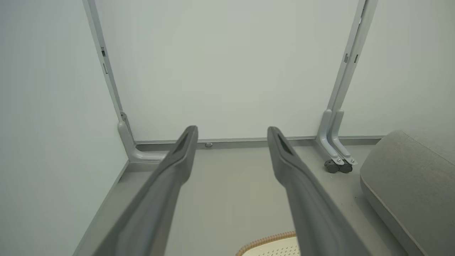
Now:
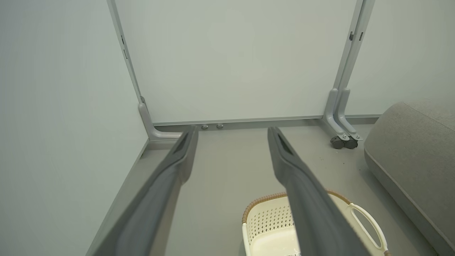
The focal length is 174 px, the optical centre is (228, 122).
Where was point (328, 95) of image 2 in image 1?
[322, 115]
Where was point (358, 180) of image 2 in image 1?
[354, 209]
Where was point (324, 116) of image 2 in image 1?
[317, 137]
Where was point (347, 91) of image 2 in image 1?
[341, 113]
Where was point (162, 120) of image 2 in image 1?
[145, 138]
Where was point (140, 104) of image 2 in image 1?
[120, 123]
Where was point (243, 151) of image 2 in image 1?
[233, 174]
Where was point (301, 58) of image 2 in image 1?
[295, 78]
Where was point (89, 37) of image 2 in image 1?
[58, 52]
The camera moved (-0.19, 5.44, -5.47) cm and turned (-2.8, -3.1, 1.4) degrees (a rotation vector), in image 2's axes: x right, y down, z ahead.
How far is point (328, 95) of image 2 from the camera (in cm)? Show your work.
Same point in image 1: (322, 115)
Lens distortion: small
Corrected for the turn = (322, 115) rotated by (2.8, 3.1, -1.4) degrees = (335, 104)
Shift in y = 104 - 95 = 9 px, too small to triangulate
Depth ≈ 88.9 cm
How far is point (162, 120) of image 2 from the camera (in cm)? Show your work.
Same point in image 1: (145, 138)
Lens distortion: small
Corrected for the turn = (145, 138) rotated by (2.8, 3.1, -1.4) degrees = (157, 131)
Shift in y = 131 - 120 = 11 px
Pixels from centre = 131 - 122 = 9 px
Depth = (focal length · move down - pixels from centre · move ahead) / shift = (174 · 5.44 - 9 · (-5.47)) / 11 = (946.56 - (-49.23)) / 11 = 995.79 / 11 = 90.5 cm
